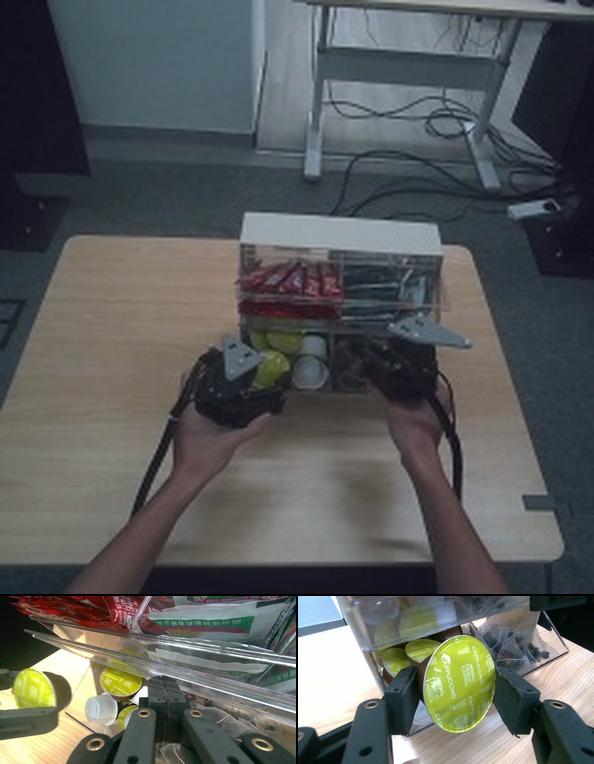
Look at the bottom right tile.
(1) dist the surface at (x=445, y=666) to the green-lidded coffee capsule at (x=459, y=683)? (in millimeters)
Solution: 11 mm
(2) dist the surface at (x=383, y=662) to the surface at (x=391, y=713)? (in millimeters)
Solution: 115 mm
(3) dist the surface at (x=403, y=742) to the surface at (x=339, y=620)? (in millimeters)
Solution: 393 mm
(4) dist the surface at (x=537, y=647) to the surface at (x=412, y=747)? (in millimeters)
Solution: 248 mm
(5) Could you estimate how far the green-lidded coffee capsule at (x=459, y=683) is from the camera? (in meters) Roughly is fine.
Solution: 0.08 m
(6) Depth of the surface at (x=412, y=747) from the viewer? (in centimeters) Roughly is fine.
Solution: 20 cm
